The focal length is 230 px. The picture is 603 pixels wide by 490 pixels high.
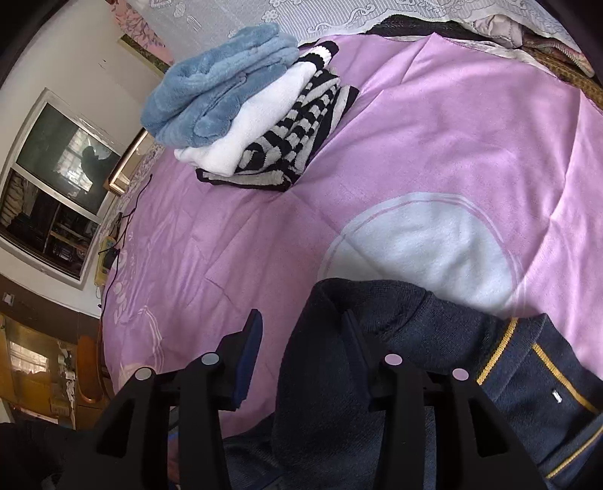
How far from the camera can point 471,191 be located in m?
0.148

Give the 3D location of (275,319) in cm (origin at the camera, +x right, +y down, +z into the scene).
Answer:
(-2.4, 5.4, 19.5)

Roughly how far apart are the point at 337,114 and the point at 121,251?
63.9cm

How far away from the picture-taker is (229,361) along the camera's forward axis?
3.13 inches

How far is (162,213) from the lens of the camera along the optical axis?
0.413 m

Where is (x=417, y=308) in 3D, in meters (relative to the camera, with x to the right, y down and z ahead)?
(0.072, 0.032, 0.130)

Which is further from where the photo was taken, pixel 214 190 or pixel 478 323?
pixel 214 190

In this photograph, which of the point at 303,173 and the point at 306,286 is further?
the point at 303,173

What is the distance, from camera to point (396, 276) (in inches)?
6.33

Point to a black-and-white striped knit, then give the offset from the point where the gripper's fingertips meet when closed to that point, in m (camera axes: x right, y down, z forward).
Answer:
(291, 152), offset (-0.014, -0.151, 0.105)

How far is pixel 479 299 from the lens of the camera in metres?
0.120

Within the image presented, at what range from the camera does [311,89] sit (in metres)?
0.237

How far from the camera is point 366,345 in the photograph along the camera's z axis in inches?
3.52

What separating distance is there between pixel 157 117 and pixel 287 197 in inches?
7.95

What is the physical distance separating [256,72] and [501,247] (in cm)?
30.0

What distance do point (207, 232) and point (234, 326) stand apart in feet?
0.454

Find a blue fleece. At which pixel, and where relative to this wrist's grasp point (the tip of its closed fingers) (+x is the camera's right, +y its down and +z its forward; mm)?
(218, 90), offset (-88, -209, 54)

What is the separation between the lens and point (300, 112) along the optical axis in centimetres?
24.1

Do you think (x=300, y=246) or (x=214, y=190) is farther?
(x=214, y=190)
